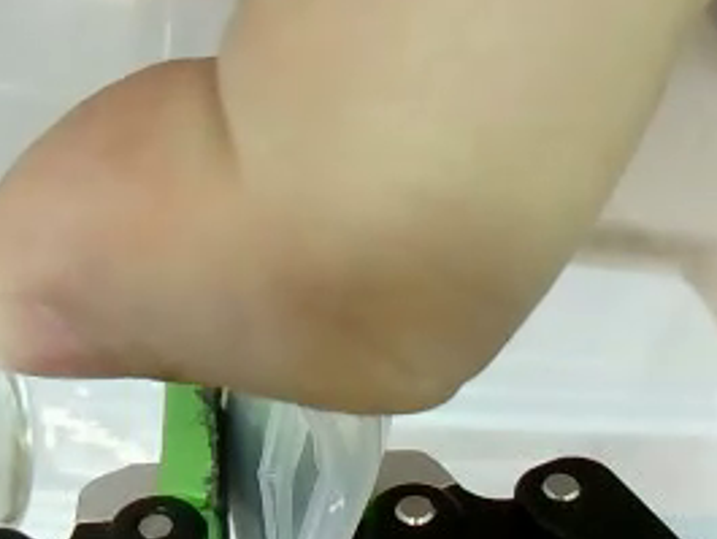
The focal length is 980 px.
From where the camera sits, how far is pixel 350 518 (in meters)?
0.11

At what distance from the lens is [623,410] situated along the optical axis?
0.32m

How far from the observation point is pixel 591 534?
0.11 meters

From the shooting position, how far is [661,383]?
34.4 centimetres

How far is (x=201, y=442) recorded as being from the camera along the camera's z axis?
12.2 cm

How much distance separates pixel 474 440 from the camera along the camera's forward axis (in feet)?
1.03

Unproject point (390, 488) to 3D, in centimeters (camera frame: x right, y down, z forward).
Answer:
(0.4, 2.7, 11.9)

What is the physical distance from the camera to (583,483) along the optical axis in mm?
118

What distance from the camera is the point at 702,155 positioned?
372 mm

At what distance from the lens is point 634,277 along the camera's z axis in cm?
41.1
